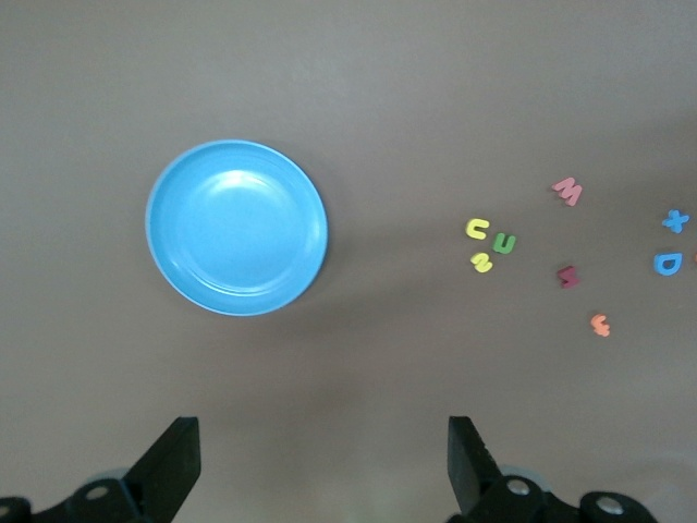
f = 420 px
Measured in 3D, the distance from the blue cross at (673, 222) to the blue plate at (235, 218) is 541 mm.
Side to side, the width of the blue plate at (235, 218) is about 198 mm.
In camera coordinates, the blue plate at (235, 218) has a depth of 485 mm.
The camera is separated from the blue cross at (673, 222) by 528 mm.
